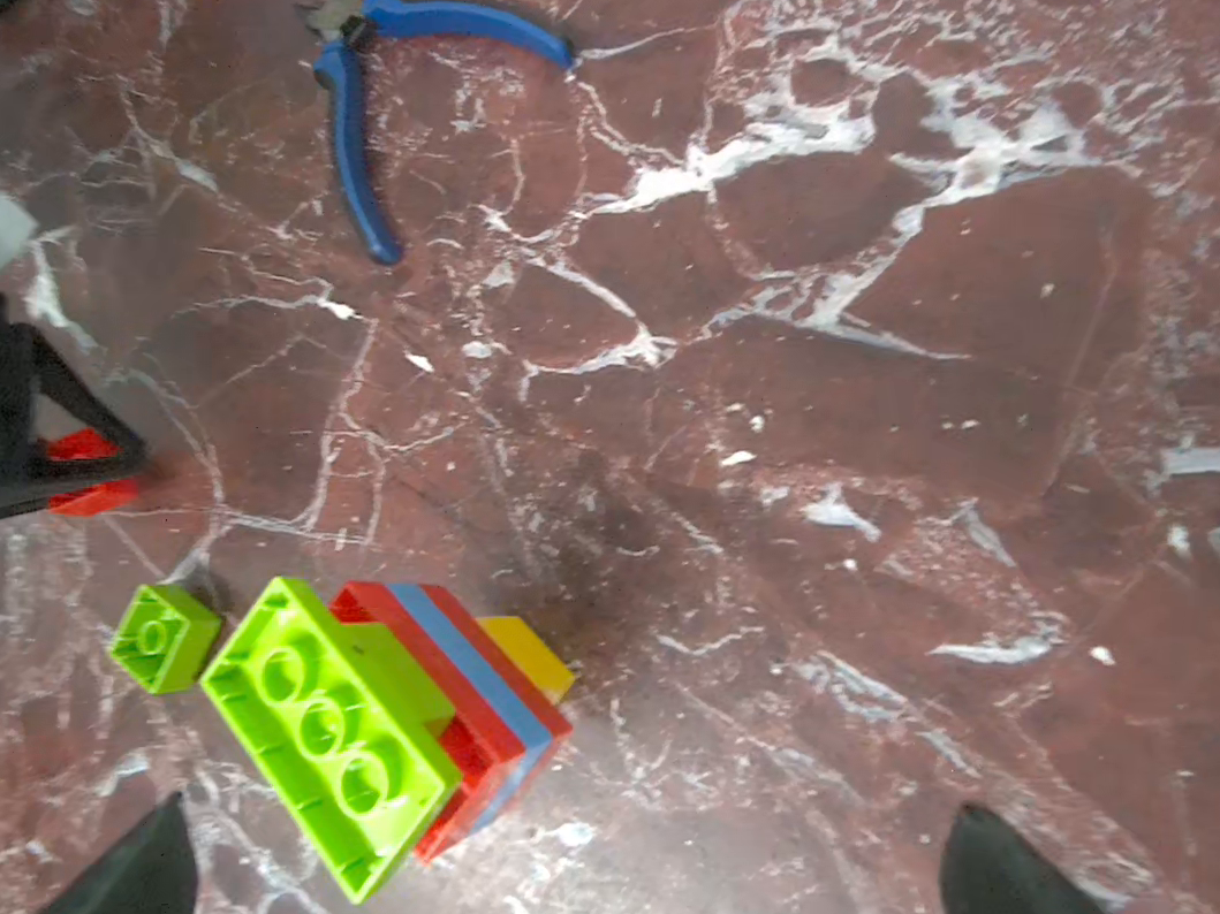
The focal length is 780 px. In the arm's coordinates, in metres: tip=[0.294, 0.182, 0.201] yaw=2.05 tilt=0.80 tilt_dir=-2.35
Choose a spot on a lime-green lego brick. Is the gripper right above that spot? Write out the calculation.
Lime-green lego brick: at (323, 693)
Going straight down, the gripper lands at: (731, 719)
Error right in the image: about -0.081 m
Error up in the image: about 0.012 m
Image right, in the arm's axes = (cos(yaw), sin(yaw)) = (cos(2.05), sin(2.05)) = (-0.461, 0.887)
Image up, in the arm's axes = (-sin(yaw), cos(yaw)) = (-0.887, -0.461)
Move = error right * image right + error up * image up = -0.081 * (-0.461, 0.887) + 0.012 * (-0.887, -0.461) = (0.027, -0.077) m
Target = tip + move = (0.294, 0.182) + (0.027, -0.077) = (0.321, 0.105) m
Distance to move = sqrt(0.027^2 + (-0.077)^2) = 0.082 m
Lined up (within 0.02 m)? 0.082 >= 0.02, so no
